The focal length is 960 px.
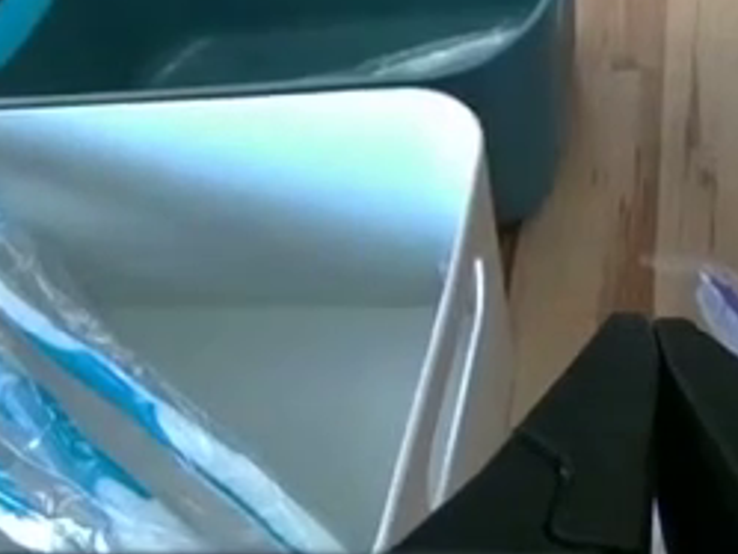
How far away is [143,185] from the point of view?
286mm

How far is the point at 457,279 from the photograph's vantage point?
7.87 inches

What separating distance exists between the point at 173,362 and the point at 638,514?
0.848ft

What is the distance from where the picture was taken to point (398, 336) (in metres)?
0.291

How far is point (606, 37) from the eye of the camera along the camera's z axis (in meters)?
0.361

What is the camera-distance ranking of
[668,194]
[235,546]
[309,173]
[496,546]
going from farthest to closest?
[668,194], [309,173], [235,546], [496,546]

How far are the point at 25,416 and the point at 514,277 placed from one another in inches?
5.38

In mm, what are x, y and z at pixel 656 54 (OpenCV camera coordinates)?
(108, -84, 345)

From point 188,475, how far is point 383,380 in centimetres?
6.1

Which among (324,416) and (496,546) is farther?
(324,416)

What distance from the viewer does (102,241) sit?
0.307 metres

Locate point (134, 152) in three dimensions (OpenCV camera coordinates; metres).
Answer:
(-0.062, -0.034, 0.278)

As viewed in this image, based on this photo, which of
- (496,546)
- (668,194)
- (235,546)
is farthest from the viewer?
(668,194)

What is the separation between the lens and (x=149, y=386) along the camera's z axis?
255 mm

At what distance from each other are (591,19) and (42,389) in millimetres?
239

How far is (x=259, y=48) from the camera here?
0.408 metres

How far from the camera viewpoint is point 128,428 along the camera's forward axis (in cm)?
25.8

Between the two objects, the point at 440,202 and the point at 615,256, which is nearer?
the point at 440,202

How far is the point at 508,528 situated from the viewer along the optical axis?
6.2cm

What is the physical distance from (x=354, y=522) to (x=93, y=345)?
7.9 centimetres

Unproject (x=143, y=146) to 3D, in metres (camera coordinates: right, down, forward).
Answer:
(-0.059, -0.036, 0.275)

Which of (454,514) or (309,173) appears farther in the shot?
(309,173)

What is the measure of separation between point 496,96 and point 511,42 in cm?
1.7
